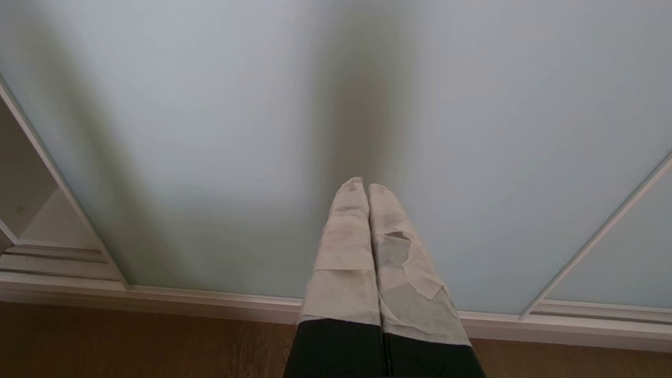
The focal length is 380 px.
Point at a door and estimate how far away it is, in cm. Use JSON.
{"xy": [304, 119], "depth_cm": 46.4}
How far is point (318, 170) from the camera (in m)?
0.53
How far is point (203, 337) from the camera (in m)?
0.82
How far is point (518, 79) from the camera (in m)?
0.41
